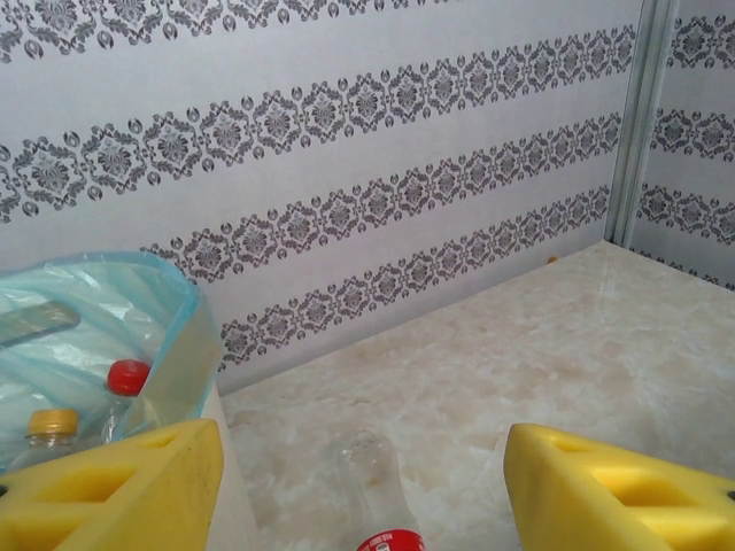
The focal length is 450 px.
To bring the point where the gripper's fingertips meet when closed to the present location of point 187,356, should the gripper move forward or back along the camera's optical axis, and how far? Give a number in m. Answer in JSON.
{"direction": "forward", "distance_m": 0.123}

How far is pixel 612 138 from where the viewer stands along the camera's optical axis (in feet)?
2.624

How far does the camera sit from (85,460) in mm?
72

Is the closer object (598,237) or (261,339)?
(261,339)

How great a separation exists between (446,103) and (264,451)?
1.676 ft

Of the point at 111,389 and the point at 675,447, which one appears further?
the point at 675,447

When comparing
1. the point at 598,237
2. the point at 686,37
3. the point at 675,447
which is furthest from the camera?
the point at 598,237

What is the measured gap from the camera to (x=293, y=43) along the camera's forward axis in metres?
0.500

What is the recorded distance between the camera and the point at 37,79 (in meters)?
0.409

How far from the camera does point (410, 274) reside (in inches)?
28.09

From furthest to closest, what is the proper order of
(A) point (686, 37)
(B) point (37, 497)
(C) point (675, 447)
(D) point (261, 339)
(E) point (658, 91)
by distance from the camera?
(E) point (658, 91), (A) point (686, 37), (D) point (261, 339), (C) point (675, 447), (B) point (37, 497)

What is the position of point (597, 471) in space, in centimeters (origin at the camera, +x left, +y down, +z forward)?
(-3.7, 3.0, 7.0)

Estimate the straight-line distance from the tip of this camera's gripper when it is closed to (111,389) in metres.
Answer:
0.334

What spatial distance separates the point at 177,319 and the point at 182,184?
31.3 cm

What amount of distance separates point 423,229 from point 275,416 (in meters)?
0.343

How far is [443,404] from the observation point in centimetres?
56.9

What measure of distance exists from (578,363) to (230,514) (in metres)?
0.496

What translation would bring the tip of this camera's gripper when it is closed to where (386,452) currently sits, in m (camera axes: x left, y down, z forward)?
(-0.030, 0.165, 0.423)

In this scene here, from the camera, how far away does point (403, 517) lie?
44.8cm

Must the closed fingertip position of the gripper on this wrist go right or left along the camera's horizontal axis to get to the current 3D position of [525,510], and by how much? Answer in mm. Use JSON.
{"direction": "right", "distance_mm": 30}

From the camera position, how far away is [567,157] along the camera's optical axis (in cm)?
77.0

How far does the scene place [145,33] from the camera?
433 millimetres

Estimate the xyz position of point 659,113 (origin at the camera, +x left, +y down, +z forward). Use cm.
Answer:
(-51.2, -28.4, 76.2)

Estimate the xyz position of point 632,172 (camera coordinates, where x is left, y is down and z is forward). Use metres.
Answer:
(-0.502, -0.196, 0.825)

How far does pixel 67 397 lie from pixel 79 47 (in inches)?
12.43

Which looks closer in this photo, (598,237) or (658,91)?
(658,91)

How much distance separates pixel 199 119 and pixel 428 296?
1.438 feet
